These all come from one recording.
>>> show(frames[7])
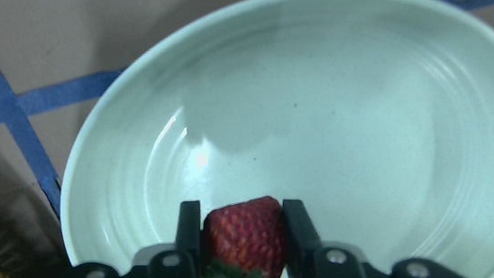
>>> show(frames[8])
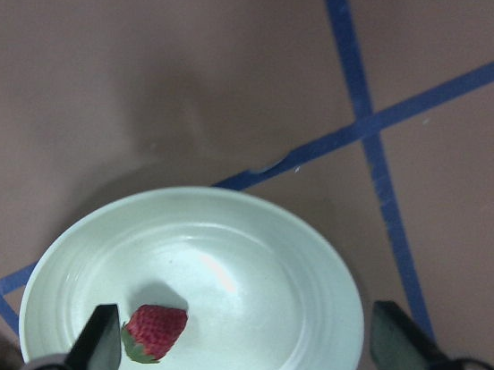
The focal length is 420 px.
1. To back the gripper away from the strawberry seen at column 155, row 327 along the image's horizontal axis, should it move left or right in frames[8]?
Right
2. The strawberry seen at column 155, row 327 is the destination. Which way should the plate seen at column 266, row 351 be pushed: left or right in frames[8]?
Left
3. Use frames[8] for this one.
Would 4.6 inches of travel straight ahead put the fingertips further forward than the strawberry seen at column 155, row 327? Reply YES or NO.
YES
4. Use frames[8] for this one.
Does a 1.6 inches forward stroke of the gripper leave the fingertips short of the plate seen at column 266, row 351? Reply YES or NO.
YES
